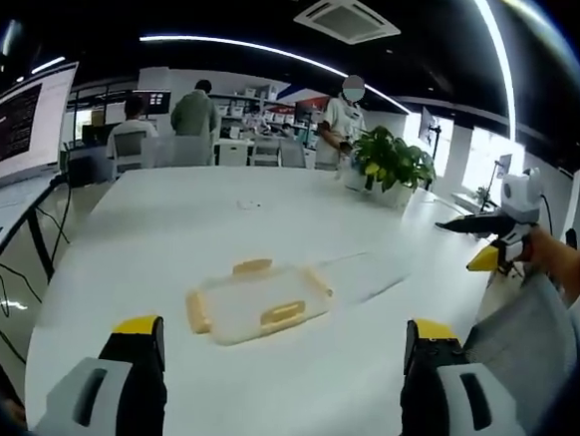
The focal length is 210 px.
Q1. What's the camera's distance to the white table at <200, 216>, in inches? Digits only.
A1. 19.4

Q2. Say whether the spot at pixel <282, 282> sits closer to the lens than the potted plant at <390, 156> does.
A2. yes

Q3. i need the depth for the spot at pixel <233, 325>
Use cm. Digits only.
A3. 22.6

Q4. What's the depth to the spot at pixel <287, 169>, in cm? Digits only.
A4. 129.3

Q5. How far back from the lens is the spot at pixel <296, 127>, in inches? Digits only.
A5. 191.4

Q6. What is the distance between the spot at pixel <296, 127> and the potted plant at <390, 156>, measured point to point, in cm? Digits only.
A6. 456.3

